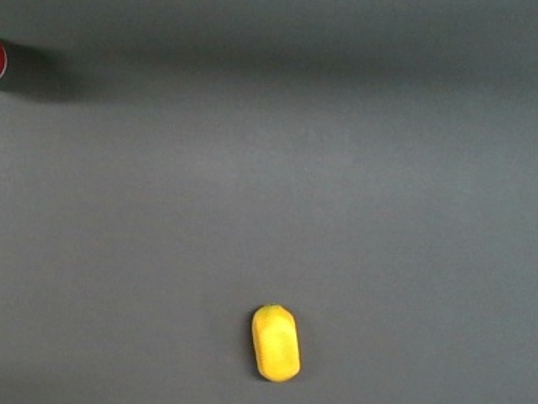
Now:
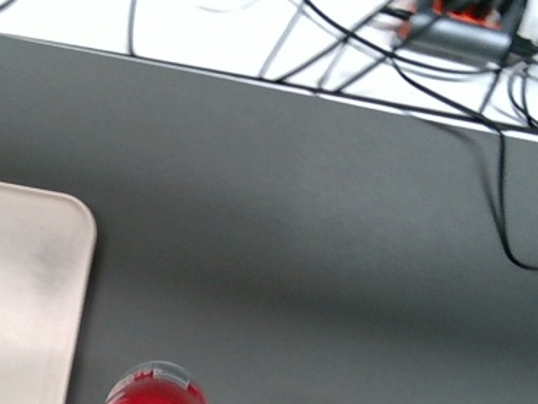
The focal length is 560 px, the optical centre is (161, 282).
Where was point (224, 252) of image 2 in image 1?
[26, 15]
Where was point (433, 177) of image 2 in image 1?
out of view
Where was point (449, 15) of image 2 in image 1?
out of view
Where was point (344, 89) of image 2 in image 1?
out of view
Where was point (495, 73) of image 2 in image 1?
out of view
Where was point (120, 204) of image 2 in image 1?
out of view
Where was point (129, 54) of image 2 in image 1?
out of view
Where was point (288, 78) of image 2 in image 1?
out of view
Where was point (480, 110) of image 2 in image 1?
out of view
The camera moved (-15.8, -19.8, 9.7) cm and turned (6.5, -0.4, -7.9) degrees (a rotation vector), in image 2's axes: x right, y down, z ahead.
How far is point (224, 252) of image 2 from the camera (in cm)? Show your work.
In image 1: (26, 15)
Lens distortion: small
With the camera's turn undone = (26, 15) rotated by (-6.5, 0.4, 7.9) degrees = (68, 75)
Disparity in y = 75 - 252 = -177 px
Pixels from centre = 75 - 282 = -207 px
Depth = (focal length * move down - pixels from centre * move ahead) / disparity = (560 * (-19.8) - (-207) * 9.7) / (-177) = (-11088 - (-2007.9)) / (-177) = -9080.1 / (-177) = 51.3 cm
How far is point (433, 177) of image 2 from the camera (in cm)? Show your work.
In image 1: out of view, so can't triangulate
Depth ~ 50.0 cm
